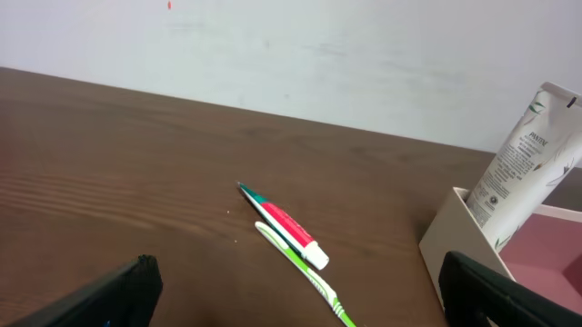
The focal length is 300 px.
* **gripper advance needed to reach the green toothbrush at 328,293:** 0.122 metres
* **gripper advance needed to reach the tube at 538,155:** 0.155 metres
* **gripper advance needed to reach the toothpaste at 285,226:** 0.188 metres
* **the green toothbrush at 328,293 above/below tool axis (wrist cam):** 0.157 metres down
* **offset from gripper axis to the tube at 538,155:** 0.208 metres to the right, then 0.030 metres down
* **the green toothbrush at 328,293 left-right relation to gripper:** right
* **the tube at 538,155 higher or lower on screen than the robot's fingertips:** higher
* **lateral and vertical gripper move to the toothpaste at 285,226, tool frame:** 0.008 metres to the left, then 0.131 metres down
